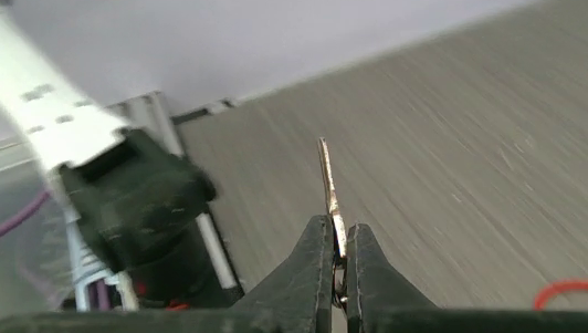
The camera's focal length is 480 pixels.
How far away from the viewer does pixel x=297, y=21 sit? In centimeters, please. Approximately 67.3cm.
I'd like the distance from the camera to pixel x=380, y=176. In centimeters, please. Around 48.7cm.
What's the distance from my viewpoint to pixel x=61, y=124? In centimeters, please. Approximately 34.2cm.
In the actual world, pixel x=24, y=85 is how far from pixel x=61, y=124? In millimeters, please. Estimated: 42mm.
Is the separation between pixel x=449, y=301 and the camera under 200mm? no
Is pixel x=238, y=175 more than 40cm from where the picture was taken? yes
